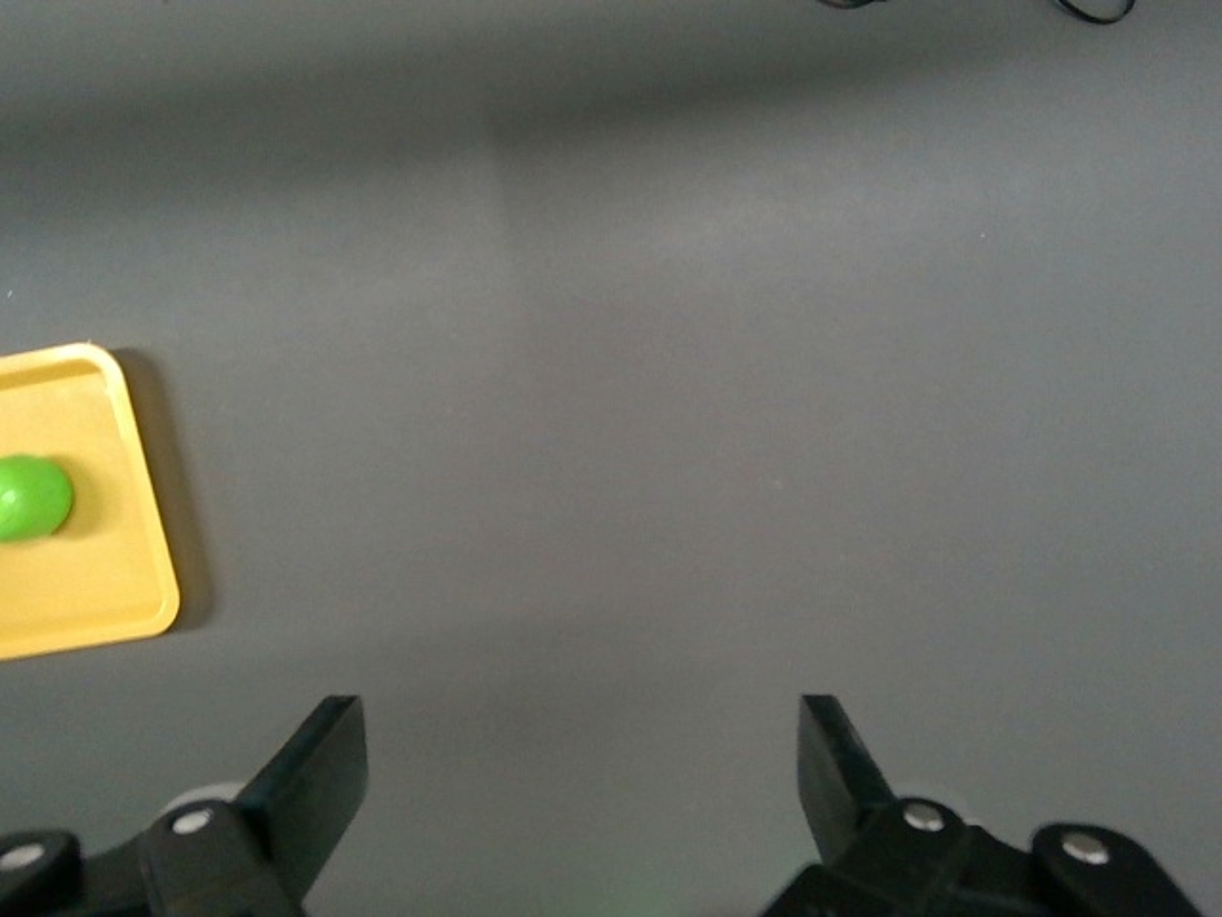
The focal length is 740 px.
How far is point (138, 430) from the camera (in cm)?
64.2
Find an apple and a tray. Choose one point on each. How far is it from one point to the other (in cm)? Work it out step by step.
Apple: at (33, 497), depth ~ 63.0 cm
Tray: at (105, 574), depth ~ 68.8 cm
Gap in the image plane ~ 7.8 cm
Depth gap = 68.8 - 63.0 = 5.8 cm
Distance = sqrt(gap in the image plane**2 + depth gap**2) = sqrt(7.8**2 + 5.8**2) = 9.7 cm
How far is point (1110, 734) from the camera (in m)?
0.655
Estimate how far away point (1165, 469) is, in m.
0.622
